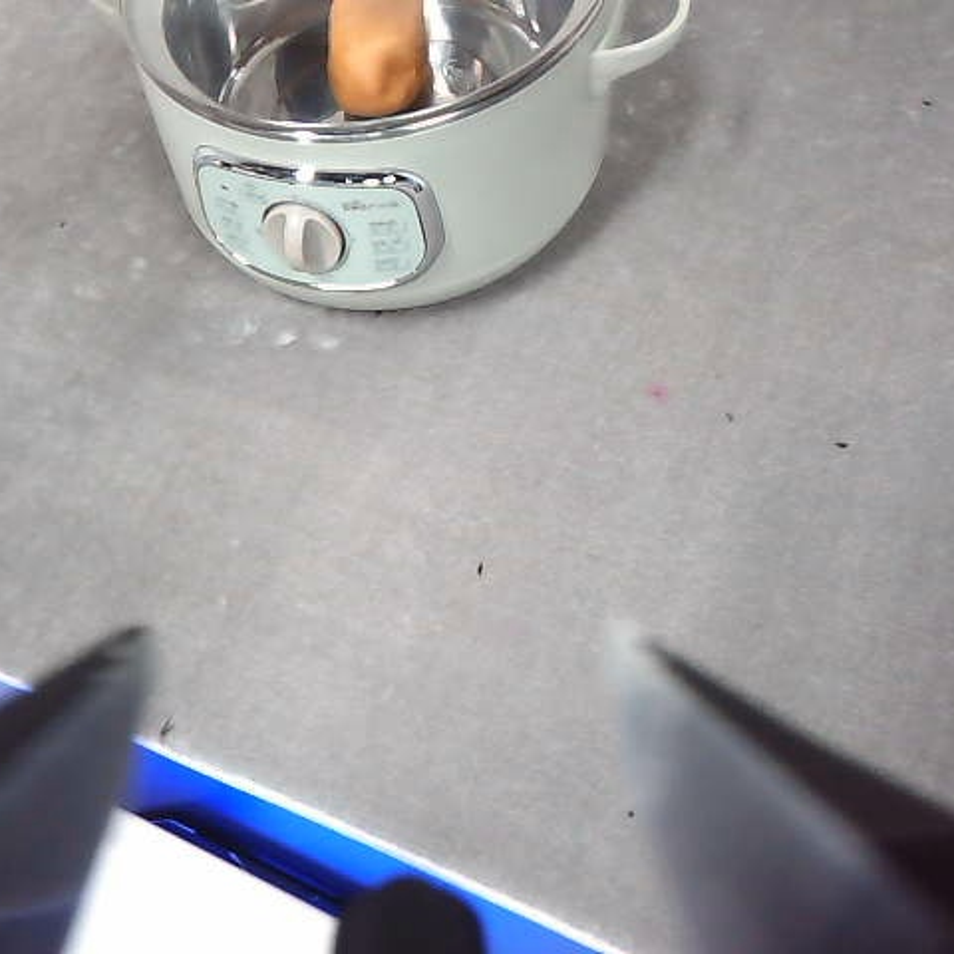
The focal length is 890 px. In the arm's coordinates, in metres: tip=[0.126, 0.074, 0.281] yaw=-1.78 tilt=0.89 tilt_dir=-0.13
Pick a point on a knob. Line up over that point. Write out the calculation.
Knob: pixel (305, 237)
Going straight down, the gripper lands at: (452, 864)
Gap right in the picture ≈ -0.059 m
Gap up in the picture ≈ 0.260 m
Picture right, in the arm's axes = (cos(yaw), sin(yaw)) = (cos(-1.78), sin(-1.78)) = (-0.208, -0.978)
Picture up, in the arm's axes = (-sin(yaw), cos(yaw)) = (0.978, -0.208)
Move = gap right × picture right + gap up × picture up = -0.059 × (-0.208, -0.978) + 0.260 × (0.978, -0.208) = (0.267, 0.004) m
New position = tip + move = (0.126, 0.074) + (0.267, 0.004) = (0.393, 0.078) m
Distance to move = √(0.267² + 0.004²) = 0.267 m
Lined up already (within 0.02 m)? 0.267 ≥ 0.02, so no
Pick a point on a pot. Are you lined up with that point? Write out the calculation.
Pot: pixel (406, 209)
Going straight down, the gripper lands at: (452, 864)
Gap right in the picture ≈ -0.011 m
Gap up in the picture ≈ 0.263 m
Picture right, in the arm's axes = (cos(yaw), sin(yaw)) = (cos(-1.78), sin(-1.78)) = (-0.208, -0.978)
Picture up, in the arm's axes = (-sin(yaw), cos(yaw)) = (0.978, -0.208)
Move = gap right × picture right + gap up × picture up = -0.011 × (-0.208, -0.978) + 0.263 × (0.978, -0.208) = (0.260, -0.044) m
New position = tip + move = (0.126, 0.074) + (0.260, -0.044) = (0.386, 0.030) m
Distance to move = √(0.260² + (-0.044)²) = 0.264 m
Lined up (within 0.02 m)? 0.264 ≥ 0.02, so no
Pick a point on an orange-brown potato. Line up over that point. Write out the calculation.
Orange-brown potato: pixel (378, 68)
Going straight down, the gripper lands at: (452, 864)
Gap right in the picture ≈ -0.026 m
Gap up in the picture ≈ 0.364 m
Picture right, in the arm's axes = (cos(yaw), sin(yaw)) = (cos(-1.78), sin(-1.78)) = (-0.208, -0.978)
Picture up, in the arm's axes = (-sin(yaw), cos(yaw)) = (0.978, -0.208)
Move = gap right × picture right + gap up × picture up = -0.026 × (-0.208, -0.978) + 0.364 × (0.978, -0.208) = (0.361, -0.050) m
New position = tip + move = (0.126, 0.074) + (0.361, -0.050) = (0.487, 0.024) m
Distance to move = √(0.361² + (-0.050)²) = 0.364 m
Lined up already (within 0.02 m)? 0.364 ≥ 0.02, so no
